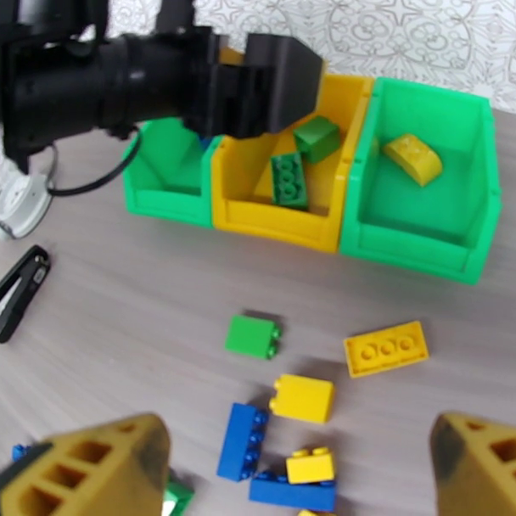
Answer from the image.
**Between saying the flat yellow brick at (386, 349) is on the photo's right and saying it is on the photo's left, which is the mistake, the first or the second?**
the second

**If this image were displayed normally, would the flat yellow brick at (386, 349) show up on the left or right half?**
right

